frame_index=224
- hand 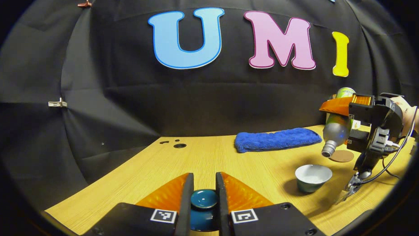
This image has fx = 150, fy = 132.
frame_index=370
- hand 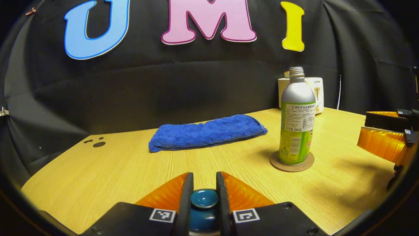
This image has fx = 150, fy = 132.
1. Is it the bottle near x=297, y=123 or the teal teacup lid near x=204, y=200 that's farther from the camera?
The bottle.
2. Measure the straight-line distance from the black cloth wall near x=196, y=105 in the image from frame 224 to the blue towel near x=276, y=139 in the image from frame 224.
15.6 inches.
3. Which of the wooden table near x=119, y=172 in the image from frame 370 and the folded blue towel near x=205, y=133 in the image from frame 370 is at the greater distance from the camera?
The folded blue towel.
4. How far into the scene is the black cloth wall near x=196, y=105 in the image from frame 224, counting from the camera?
26.5 inches.
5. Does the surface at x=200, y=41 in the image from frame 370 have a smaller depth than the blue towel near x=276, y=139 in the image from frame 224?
Yes.
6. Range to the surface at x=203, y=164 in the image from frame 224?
17.4 inches.
